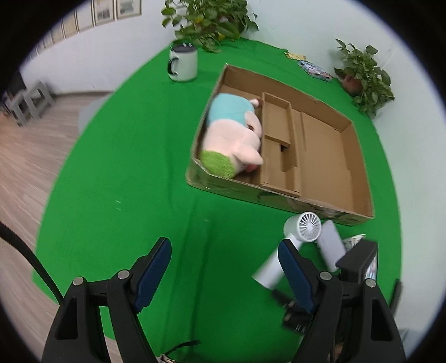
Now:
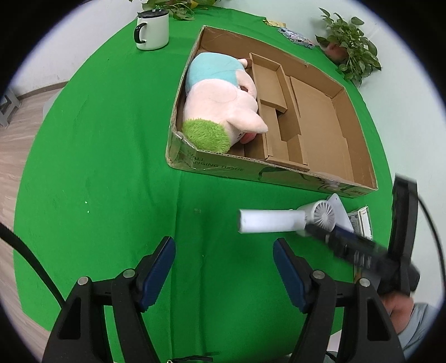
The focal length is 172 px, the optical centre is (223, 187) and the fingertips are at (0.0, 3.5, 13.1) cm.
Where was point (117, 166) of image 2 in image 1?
[147, 178]
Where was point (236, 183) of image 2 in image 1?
[239, 203]
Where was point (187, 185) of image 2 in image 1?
[200, 201]
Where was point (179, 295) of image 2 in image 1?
[180, 286]
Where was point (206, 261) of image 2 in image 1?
[207, 261]
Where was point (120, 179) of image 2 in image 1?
[149, 188]
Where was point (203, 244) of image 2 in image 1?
[206, 247]
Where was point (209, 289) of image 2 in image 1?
[206, 285]
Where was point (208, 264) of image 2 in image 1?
[208, 262]
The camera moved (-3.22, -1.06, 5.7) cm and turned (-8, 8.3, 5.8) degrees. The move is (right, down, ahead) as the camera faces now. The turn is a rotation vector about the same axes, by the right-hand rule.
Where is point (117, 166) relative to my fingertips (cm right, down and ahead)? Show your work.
In image 1: (147, 178)
Lens distortion: too large to triangulate
Estimated depth ~ 20.0 cm
Right of the camera ~ -14.2 cm
Down from the camera ~ -2.8 cm
From the fingertips = (right, down, depth) - fingertips = (-14.2, -2.8, 20.0) - (0.0, 3.5, 13.1) = (-14.2, -6.3, 6.9) cm
Would the fingertips close on that exact spot? no
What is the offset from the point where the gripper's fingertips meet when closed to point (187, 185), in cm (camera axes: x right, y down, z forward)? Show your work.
In image 1: (200, 201)
Lens distortion: too large to triangulate
Estimated depth ~ 23.1 cm
Right of the camera = (x - centre x) * depth / focal length = (187 - 223) * 23.1 / 172 = -4.8 cm
Down from the camera = (y - centre y) * depth / focal length = (185 - 187) * 23.1 / 172 = -0.3 cm
From the fingertips = (right, down, depth) - fingertips = (-4.8, -0.3, 23.1) - (0.0, 3.5, 13.1) = (-4.8, -3.8, 10.0) cm
Would the fingertips close on that exact spot? no
